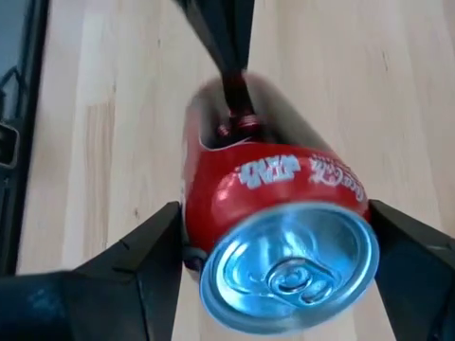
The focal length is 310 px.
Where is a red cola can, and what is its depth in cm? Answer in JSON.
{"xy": [281, 250], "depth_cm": 8.0}
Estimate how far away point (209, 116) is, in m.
0.114
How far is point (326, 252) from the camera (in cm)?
8.2
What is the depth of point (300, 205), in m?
0.076
